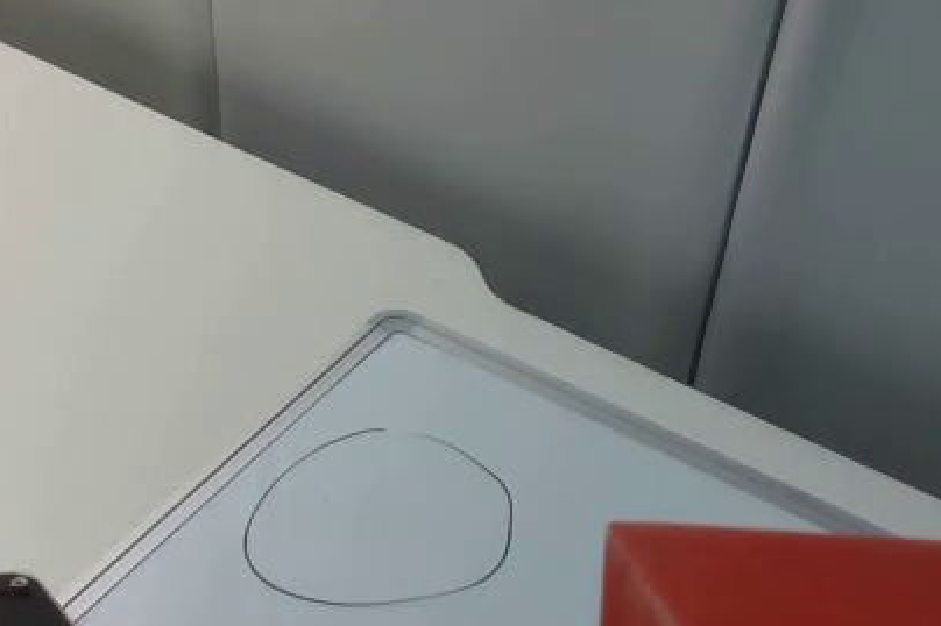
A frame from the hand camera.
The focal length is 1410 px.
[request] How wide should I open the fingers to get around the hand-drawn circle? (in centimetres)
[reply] 13.3 cm.
